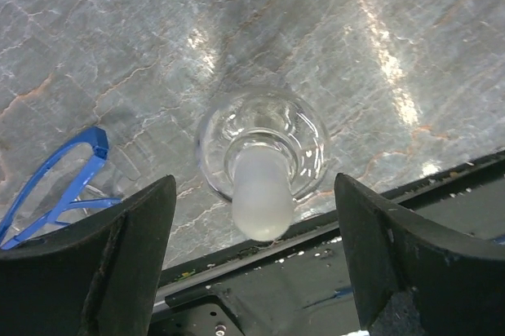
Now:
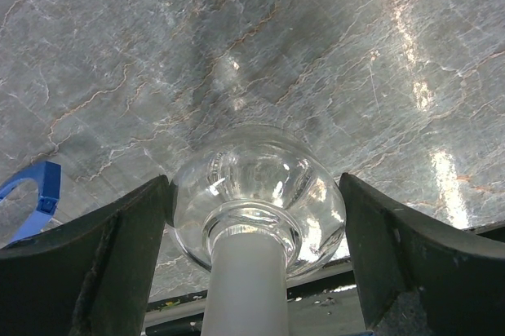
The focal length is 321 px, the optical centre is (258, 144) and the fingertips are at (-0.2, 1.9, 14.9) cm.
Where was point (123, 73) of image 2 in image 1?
[158, 53]
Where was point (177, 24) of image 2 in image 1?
[201, 12]
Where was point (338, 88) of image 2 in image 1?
[323, 57]
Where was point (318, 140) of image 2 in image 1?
[310, 101]
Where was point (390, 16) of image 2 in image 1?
[356, 0]
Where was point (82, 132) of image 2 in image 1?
[122, 104]
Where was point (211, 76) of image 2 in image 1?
[226, 52]
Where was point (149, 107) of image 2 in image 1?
[177, 80]
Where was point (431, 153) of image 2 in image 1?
[398, 107]
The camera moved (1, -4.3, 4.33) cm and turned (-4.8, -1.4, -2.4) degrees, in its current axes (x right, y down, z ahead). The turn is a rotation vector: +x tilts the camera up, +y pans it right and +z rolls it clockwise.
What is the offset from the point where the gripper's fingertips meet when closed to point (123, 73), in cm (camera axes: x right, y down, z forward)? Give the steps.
In image 1: (158, 53)
Lens distortion: small
With the camera's turn undone = (158, 53) rotated by (4.8, 1.4, 2.4) degrees = (168, 20)
Shift in y = 20 - 73 = -53 px
Pixels from centre = 20 - 144 = -124 px
Depth = (focal length * move down - pixels from centre * move ahead) / shift = (321 * (-4.3) - (-124) * 4.33) / (-53) = (-1380.3 - (-536.92)) / (-53) = -843.38 / (-53) = 15.9 cm
Right of the camera = (x - centre x) * depth / focal length = (123 - 258) * 15.9 / 321 = -6.7 cm
Down from the camera = (y - centre y) * depth / focal length = (73 - 144) * 15.9 / 321 = -3.5 cm
Offset = (right, down, depth) - fingertips = (-6.7, -3.5, 15.9) - (-0.2, 1.9, 14.9) = (-6.5, -5.4, 1.0) cm
Would closing now pinch that exact spot? no
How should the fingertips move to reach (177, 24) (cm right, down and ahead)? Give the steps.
In image 1: (201, 12)
Lens distortion: small
With the camera's turn undone = (201, 12) rotated by (4.8, 1.4, 2.4) degrees = (213, -22)
Shift in y = -22 - 24 = -46 px
Pixels from centre = -22 - 144 = -166 px
Depth = (focal length * move down - pixels from centre * move ahead) / shift = (321 * (-4.3) - (-166) * 4.33) / (-46) = (-1380.3 - (-718.78)) / (-46) = -661.52 / (-46) = 14.4 cm
Right of the camera = (x - centre x) * depth / focal length = (177 - 258) * 14.4 / 321 = -3.6 cm
Down from the camera = (y - centre y) * depth / focal length = (24 - 144) * 14.4 / 321 = -5.4 cm
Offset = (right, down, depth) - fingertips = (-3.6, -5.4, 14.4) - (-0.2, 1.9, 14.9) = (-3.4, -7.3, -0.5) cm
Would closing now pinch that exact spot? no
